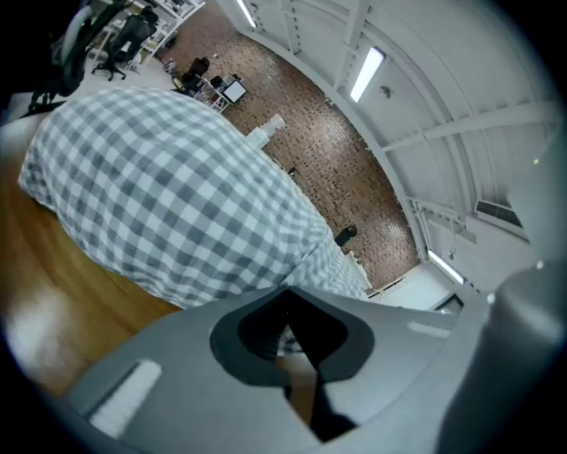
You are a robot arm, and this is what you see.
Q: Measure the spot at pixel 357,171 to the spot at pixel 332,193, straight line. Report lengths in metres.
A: Measured in 3D, the distance from the spot at pixel 357,171 to the spot at pixel 332,193 is 0.82 m.
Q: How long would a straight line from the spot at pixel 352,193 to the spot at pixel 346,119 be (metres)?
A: The straight-line distance between the spot at pixel 352,193 and the spot at pixel 346,119 is 1.81 m.
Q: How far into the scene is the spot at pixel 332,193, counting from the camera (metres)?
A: Measured from the camera, the spot at pixel 332,193 is 3.14 m away.
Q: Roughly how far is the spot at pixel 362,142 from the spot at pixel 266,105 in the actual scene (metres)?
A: Between the spot at pixel 362,142 and the spot at pixel 266,105, the distance is 2.47 m.
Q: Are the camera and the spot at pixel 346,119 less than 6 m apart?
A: yes
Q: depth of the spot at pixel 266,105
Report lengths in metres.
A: By my estimate, the spot at pixel 266,105 is 2.56 m from the camera.
